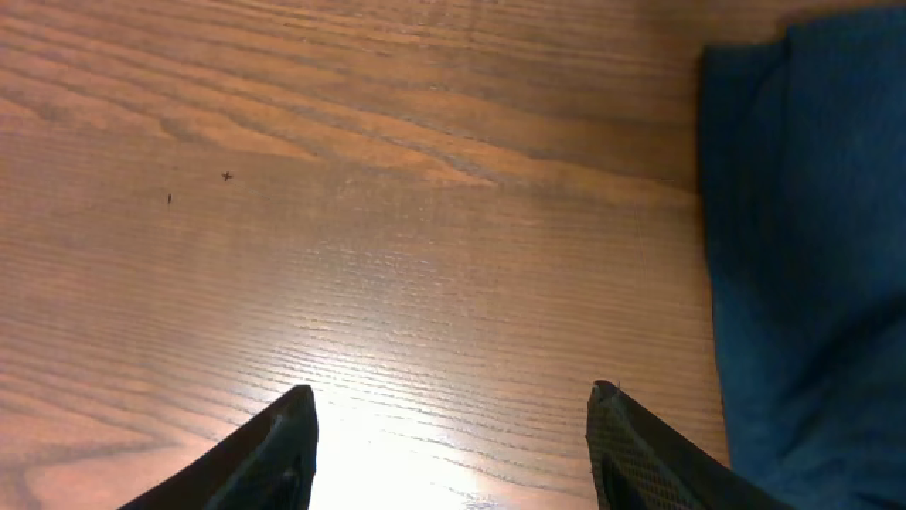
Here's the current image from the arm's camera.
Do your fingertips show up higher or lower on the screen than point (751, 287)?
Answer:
lower
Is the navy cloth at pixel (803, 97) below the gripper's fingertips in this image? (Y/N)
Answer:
N
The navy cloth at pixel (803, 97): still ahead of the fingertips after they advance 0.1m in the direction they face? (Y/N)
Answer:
Y
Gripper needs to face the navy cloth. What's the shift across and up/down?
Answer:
0.190m to the right and 0.046m up
